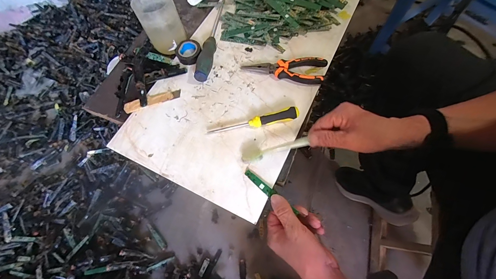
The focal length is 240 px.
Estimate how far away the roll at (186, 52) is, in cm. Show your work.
Edge pixels: (174, 50), (200, 50)
Real size parallel to the image plane ~ 5.4 cm
Size in the image = 200 - 174 = 26 px
Depth = focal length * real size / size in the image = 240 * 5.4 / 26 = 49.8 cm
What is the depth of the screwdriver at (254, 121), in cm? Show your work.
Edge pixels: (208, 133), (297, 108)
Real size parallel to the image plane ~ 16.0 cm
Size in the image = sqrt((297 - 208)**2 + (133 - 108)**2) = 92 px
Depth = focal length * real size / size in the image = 240 * 16.0 / 92 = 41.7 cm
